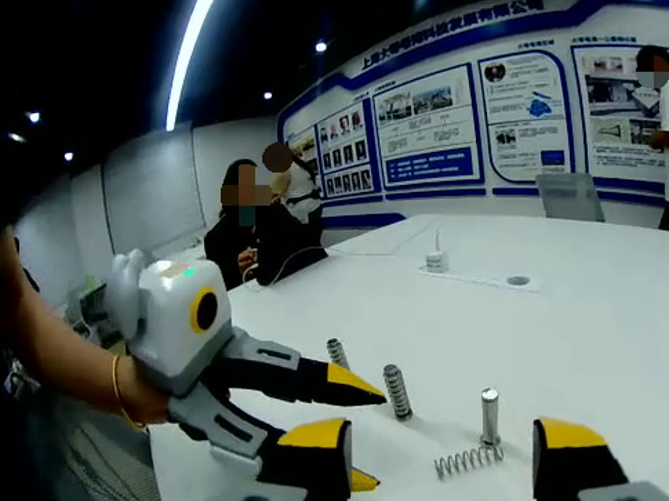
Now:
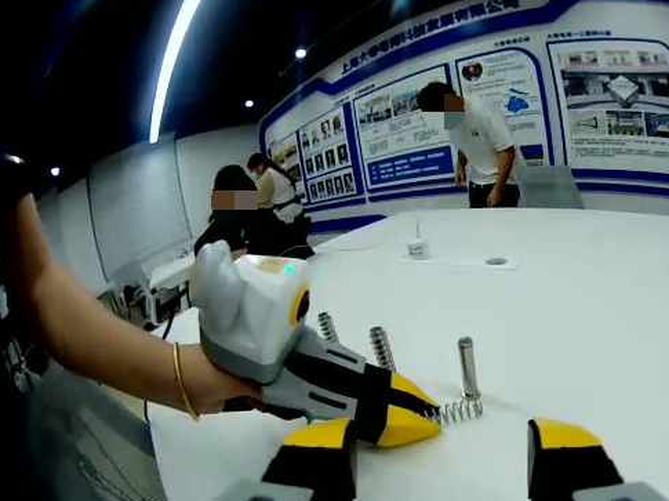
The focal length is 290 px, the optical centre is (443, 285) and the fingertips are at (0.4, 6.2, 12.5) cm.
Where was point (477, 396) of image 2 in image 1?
[497, 443]
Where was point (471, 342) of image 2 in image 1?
[495, 396]
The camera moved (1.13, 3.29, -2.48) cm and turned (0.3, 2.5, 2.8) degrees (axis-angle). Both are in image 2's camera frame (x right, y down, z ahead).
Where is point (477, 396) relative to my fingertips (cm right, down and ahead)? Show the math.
Match in image 1: (497, 443)
Lens distortion: too large to triangulate
Depth by eye ~ 23.6 cm
Right of the camera ~ 2.9 cm
Down from the camera ~ 9.5 cm
Offset = (right, down, depth) - fingertips = (2.9, 9.5, 23.6) - (0.4, 6.2, 12.5) = (2.5, 3.3, 11.1) cm
Would closing now pinch that exact spot? no
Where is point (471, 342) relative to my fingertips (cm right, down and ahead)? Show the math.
Match in image 1: (495, 396)
Lens distortion: too large to triangulate
Depth by eye ~ 21.7 cm
Right of the camera = (x - centre x) * depth / focal length = (471 - 443) * 21.7 / 290 = 2.1 cm
Down from the camera = (y - centre y) * depth / focal length = (342 - 285) * 21.7 / 290 = 4.3 cm
Offset = (right, down, depth) - fingertips = (2.1, 4.3, 21.7) - (0.4, 6.2, 12.5) = (1.7, -1.9, 9.2) cm
Would closing now pinch that exact spot? no
